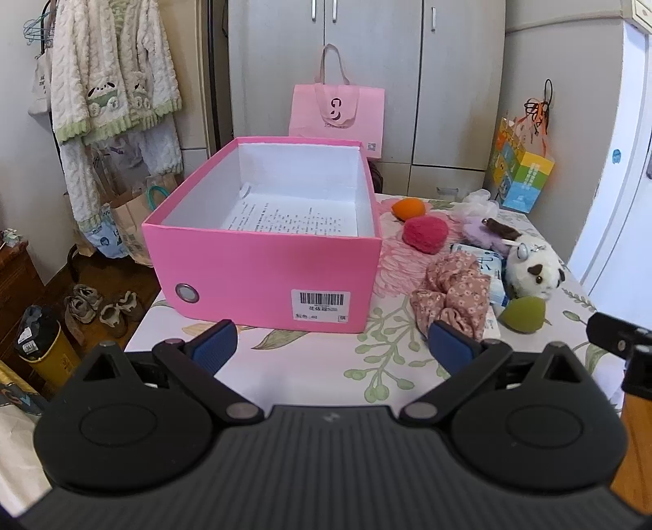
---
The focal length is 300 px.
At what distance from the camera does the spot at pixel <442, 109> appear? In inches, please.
39.7 inches
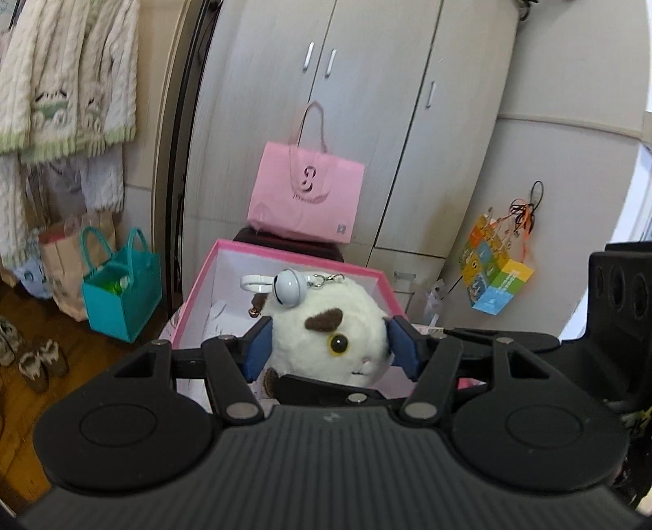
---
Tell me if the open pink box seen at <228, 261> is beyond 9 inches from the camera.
Yes
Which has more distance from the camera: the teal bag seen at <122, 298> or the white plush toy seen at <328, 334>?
The teal bag
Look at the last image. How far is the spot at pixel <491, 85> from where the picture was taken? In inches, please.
35.2 inches
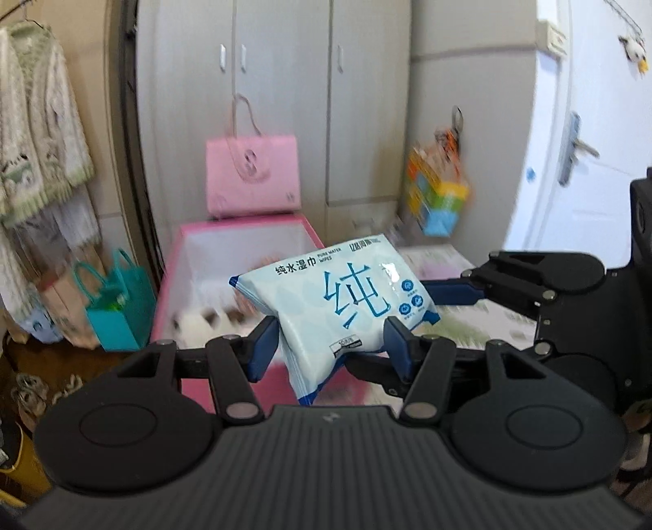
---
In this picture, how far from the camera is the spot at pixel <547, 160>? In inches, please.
25.2 inches
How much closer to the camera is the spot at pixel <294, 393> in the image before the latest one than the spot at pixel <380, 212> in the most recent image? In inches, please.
48.6 inches
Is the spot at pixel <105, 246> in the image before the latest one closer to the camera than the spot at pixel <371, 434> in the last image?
No
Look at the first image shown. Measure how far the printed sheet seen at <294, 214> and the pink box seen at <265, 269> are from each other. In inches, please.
9.4 inches
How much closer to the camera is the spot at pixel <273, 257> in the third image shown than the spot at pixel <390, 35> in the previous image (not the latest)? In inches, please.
11.4 inches
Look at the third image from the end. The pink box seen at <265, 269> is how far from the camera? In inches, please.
9.4 inches
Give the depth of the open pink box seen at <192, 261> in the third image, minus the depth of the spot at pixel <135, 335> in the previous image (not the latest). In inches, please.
-14.1 inches
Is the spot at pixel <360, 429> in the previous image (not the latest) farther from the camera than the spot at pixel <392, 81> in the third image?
No
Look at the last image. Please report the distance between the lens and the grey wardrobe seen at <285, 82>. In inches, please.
37.5 inches
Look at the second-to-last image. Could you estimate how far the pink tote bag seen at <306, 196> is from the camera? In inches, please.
34.6 inches
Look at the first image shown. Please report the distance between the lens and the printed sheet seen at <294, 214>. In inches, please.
18.4 inches
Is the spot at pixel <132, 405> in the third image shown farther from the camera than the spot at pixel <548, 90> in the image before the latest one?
No
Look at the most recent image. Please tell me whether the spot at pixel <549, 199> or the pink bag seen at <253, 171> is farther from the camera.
The pink bag seen at <253, 171>
